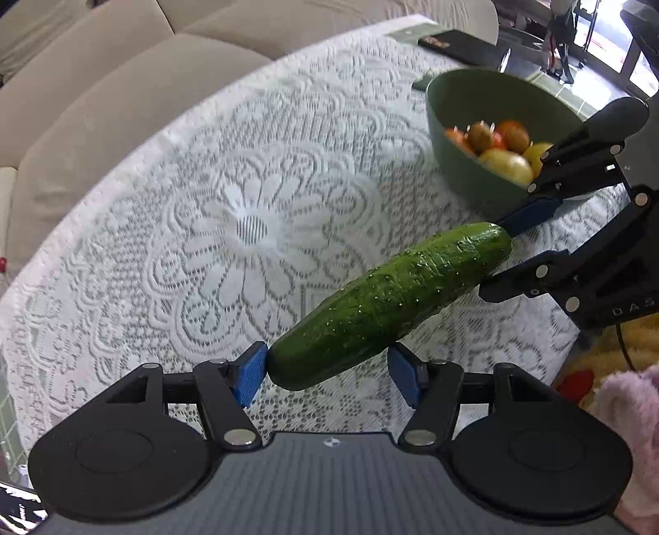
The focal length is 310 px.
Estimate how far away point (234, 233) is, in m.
0.287
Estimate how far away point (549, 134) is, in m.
0.269
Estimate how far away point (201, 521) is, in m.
0.036
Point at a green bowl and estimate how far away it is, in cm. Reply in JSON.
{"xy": [461, 173], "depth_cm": 23.0}
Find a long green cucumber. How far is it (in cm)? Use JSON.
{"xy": [391, 304], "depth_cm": 13.6}
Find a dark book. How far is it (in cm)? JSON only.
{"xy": [448, 43], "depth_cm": 42.3}
